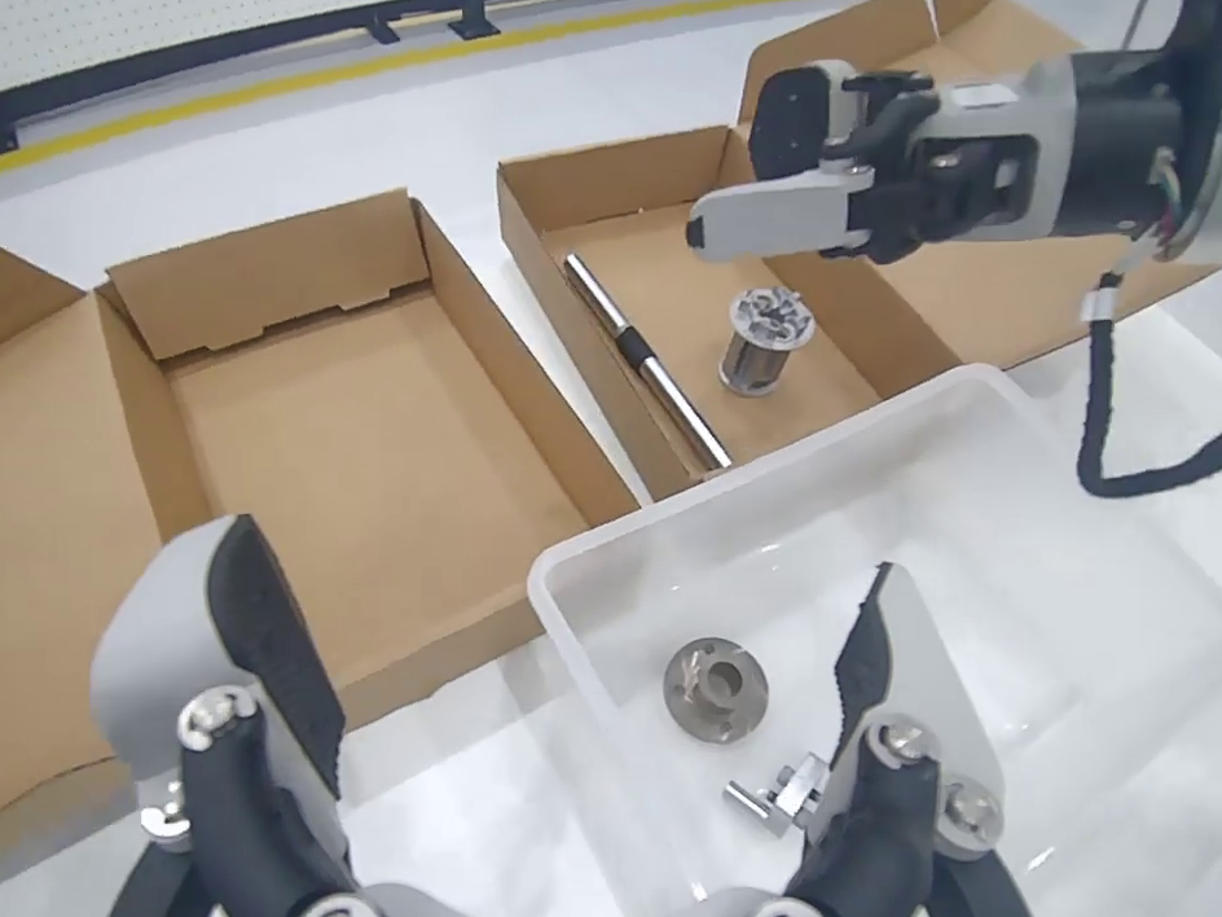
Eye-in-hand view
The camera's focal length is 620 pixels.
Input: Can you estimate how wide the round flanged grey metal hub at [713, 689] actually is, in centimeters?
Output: 5.5 centimeters
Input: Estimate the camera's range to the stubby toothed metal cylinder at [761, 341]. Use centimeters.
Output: Estimated at 39.2 centimeters.
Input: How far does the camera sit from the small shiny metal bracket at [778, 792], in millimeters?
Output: Roughly 305 millimeters.
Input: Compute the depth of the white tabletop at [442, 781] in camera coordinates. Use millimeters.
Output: Maybe 307 millimeters.
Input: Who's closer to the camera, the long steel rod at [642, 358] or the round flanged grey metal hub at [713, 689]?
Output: The round flanged grey metal hub is the nearer one.
